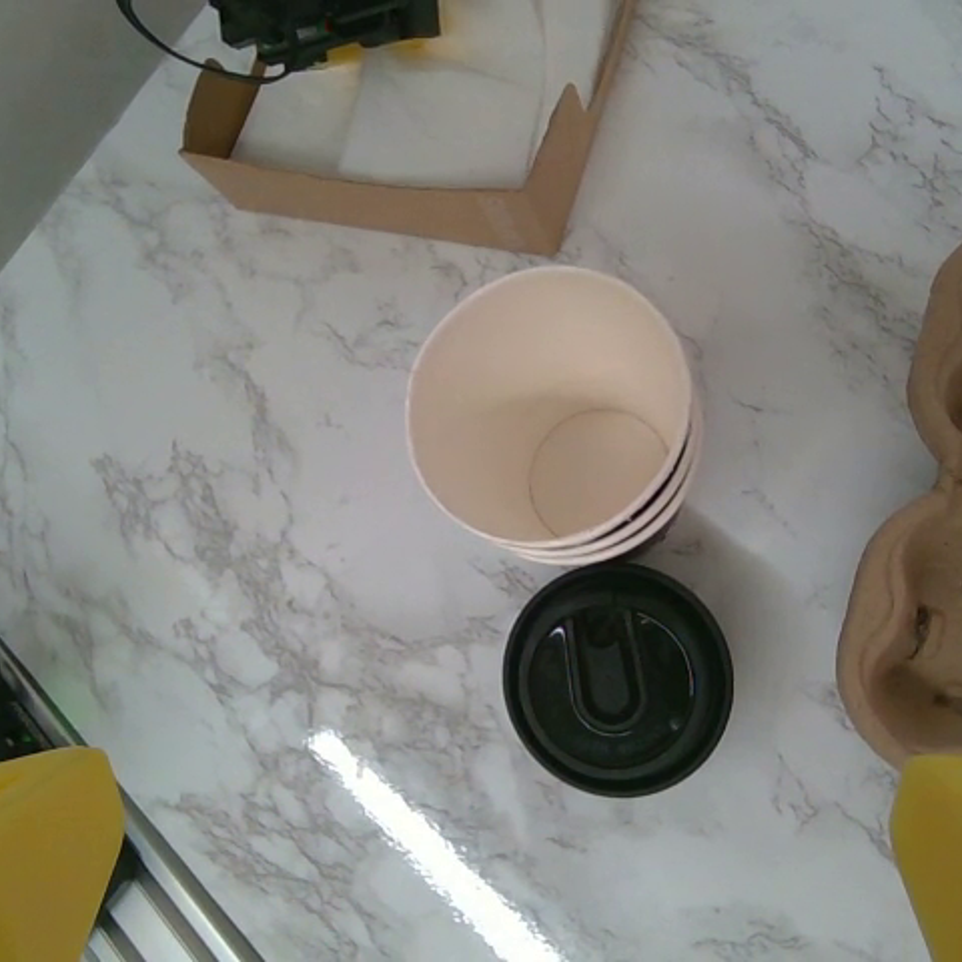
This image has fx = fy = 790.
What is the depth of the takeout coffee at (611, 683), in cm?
30.0
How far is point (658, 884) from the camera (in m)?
0.328
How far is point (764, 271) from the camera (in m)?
0.372
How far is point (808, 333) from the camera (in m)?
0.360
